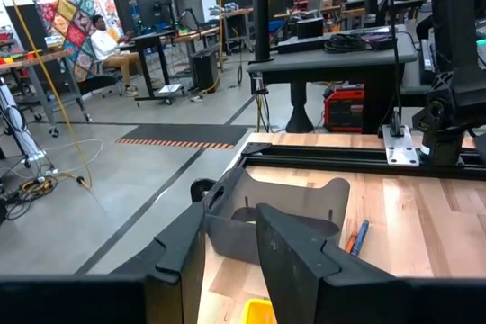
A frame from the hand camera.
- Sideways adjustment for the blue crayon at (x=357, y=247)? A rough figure will do. Write numbers in words.
- twenty centimetres to the right
- In the left-right direction, how far is the yellow bin at (x=261, y=310) from the fingers? A rough figure will do. Write numbers in words.
- five centimetres to the right
- Estimate depth: the yellow bin at (x=261, y=310). A rough figure will do. Write numbers in words.
- thirty centimetres
- Range to the blue crayon at (x=357, y=247)? A rough figure will do. Write numbers in words.
- forty-one centimetres
